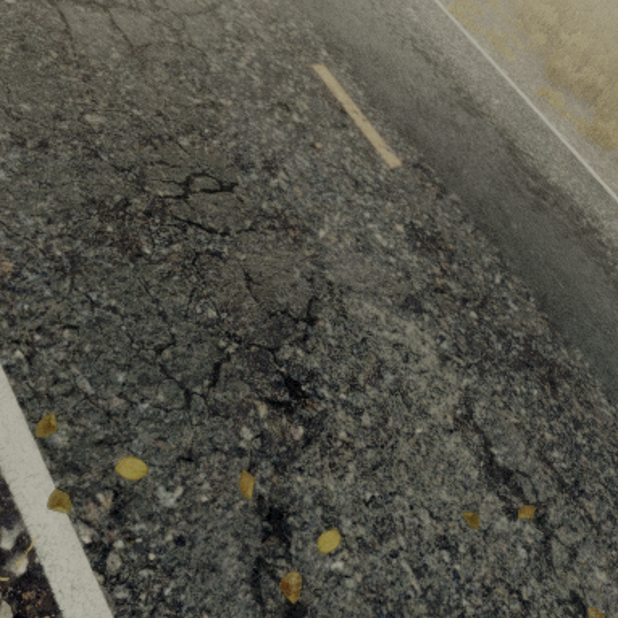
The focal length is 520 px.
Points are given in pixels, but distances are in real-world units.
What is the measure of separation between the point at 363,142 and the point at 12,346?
3446mm

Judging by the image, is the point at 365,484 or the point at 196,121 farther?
the point at 196,121

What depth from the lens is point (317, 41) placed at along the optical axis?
5811 millimetres

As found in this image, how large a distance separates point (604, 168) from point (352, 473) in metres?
6.78

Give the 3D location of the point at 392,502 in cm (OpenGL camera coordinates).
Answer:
(55, -122, -322)

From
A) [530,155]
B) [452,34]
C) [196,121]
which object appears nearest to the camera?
[196,121]

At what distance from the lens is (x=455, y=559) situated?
314 cm

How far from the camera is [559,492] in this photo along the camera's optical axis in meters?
3.59

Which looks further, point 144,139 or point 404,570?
point 144,139

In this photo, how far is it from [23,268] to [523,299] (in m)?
3.91

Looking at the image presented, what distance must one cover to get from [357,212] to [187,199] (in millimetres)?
1404

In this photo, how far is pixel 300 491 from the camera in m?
3.12

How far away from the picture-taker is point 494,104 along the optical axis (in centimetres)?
672

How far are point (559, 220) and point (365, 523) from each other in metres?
4.30

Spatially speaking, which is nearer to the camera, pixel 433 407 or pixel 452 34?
pixel 433 407

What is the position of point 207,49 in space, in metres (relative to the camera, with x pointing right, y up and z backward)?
(-0.92, 2.46, -5.05)

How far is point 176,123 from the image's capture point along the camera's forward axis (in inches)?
174

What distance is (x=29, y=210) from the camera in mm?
3622

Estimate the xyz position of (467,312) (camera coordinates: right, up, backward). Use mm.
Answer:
(1377, -30, -4286)

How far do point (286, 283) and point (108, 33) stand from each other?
281cm

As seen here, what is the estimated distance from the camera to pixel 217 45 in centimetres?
513

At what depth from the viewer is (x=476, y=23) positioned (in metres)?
8.61

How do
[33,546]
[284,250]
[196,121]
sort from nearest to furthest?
[33,546]
[284,250]
[196,121]
